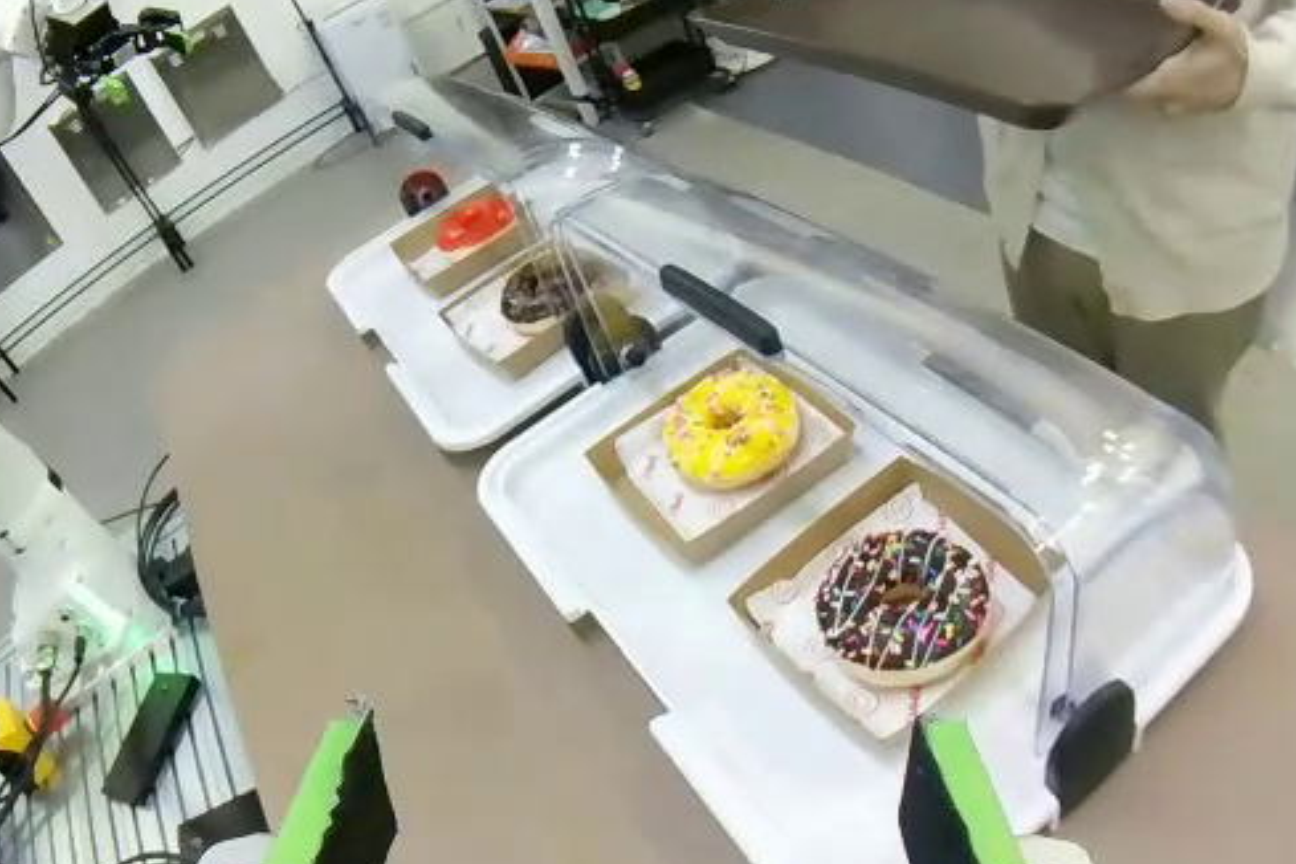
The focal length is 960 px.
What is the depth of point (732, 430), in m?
0.630
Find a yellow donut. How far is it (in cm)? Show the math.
Pixel: (732, 430)
Endpoints: (670, 460), (791, 399)
Apparent size = sqrt((791 - 670)^2 + (460 - 399)^2) = 136 px
Real size: about 9.1 cm
Depth = focal length * real size / apparent size = 960 * 9.1 / 136 = 64.2 cm
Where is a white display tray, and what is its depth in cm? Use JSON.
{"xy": [791, 775], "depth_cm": 47.7}
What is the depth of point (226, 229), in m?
3.831
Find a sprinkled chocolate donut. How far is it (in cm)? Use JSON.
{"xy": [902, 602], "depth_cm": 49.6}
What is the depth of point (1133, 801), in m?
0.398
